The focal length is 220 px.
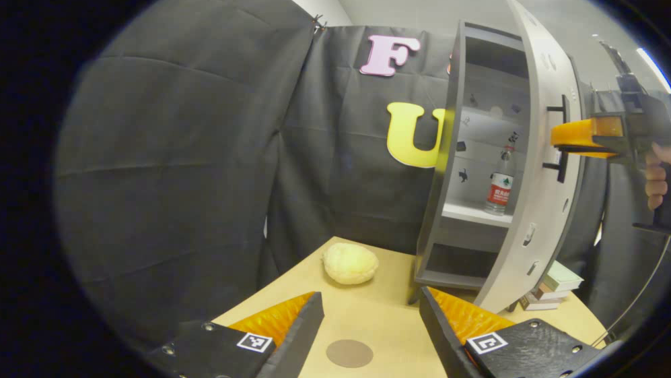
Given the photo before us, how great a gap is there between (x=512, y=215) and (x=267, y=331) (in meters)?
0.710

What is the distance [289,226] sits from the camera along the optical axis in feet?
3.689

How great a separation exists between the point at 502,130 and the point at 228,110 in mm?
1094

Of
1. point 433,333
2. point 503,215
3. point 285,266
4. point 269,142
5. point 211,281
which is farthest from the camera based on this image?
point 285,266

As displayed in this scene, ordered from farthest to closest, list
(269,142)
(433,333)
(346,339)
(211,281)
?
(269,142), (211,281), (346,339), (433,333)

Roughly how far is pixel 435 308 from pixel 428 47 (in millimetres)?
1315

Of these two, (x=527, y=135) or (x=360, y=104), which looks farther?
(x=360, y=104)

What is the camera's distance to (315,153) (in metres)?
1.029

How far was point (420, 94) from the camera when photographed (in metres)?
0.888

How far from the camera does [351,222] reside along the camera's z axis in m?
1.021

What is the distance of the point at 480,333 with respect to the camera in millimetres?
67

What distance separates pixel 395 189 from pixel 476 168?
36.9cm

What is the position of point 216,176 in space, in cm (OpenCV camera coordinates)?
(-49.6, -5.8, 79.1)

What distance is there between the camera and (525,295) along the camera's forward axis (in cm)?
42.7

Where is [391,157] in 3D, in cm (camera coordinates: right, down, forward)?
(24.4, -15.9, 91.4)

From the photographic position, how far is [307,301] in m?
0.134

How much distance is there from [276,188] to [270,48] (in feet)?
2.686

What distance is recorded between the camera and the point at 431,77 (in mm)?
869

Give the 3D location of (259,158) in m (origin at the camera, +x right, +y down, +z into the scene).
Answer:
(-0.362, -0.158, 0.962)

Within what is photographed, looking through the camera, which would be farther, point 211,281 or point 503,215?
point 211,281

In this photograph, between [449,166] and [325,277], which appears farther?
[325,277]

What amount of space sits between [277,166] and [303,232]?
0.407m

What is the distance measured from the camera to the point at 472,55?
0.516 meters
